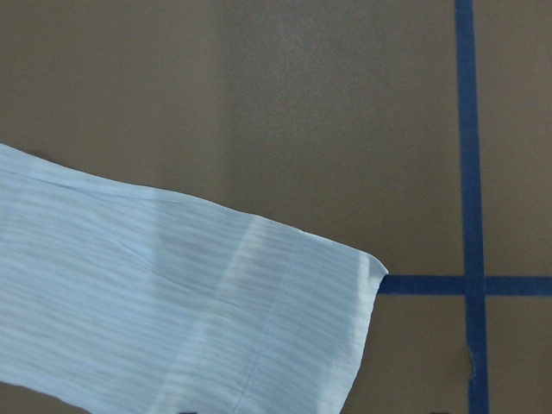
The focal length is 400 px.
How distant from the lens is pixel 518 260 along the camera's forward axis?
0.672 feet

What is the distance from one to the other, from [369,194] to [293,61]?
84 millimetres

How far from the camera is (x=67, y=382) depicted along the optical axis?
0.206m

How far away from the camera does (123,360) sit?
0.206 m

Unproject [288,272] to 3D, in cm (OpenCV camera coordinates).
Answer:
(0.6, 3.5, 20.8)

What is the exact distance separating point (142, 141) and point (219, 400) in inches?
5.62

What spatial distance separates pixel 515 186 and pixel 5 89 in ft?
0.938

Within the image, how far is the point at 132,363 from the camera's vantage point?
206 mm

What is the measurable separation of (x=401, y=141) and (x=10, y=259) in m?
0.219

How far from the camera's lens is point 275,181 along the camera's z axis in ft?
0.701

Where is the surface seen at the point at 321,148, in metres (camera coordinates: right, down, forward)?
(0.024, -0.031, 0.215)

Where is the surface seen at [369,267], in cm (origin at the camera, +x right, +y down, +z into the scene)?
(4.8, 3.2, 20.6)

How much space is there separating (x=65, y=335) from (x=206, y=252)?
86 mm

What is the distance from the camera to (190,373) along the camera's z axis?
0.670 feet

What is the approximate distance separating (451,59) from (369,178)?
0.081 meters

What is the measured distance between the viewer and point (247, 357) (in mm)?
204

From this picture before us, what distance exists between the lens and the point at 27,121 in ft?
0.733

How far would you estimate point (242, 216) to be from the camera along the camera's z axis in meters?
0.211
